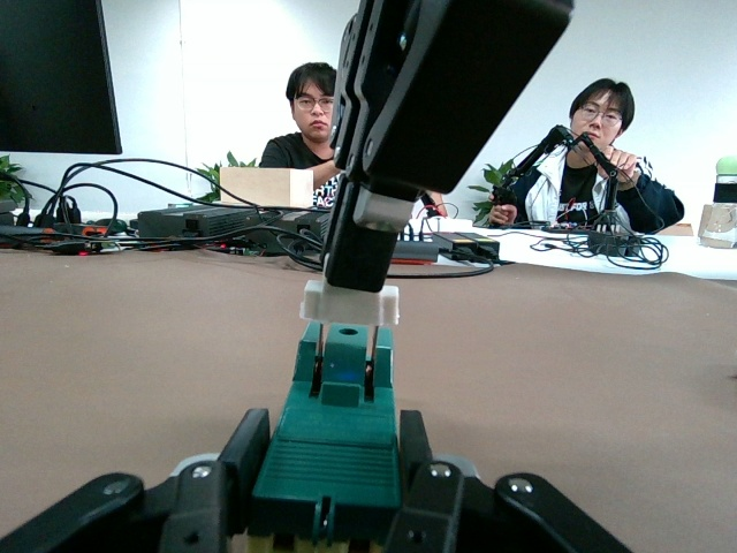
- the point at 106,316 depth value (inches): 14.5
- camera-to-point at 431,278 distance (inches): 21.9
- depth gap the point at 8,252 vs the point at 275,380 (inches): 13.5
- depth reading for the point at 91,379 (inches): 10.1
- closest between the point at 301,227 and the point at 448,351: point at 448,351
- direct distance the point at 431,278–the point at 8,252 (inches): 22.6
- the point at 301,227 to the point at 275,380 dist (inches): 17.8
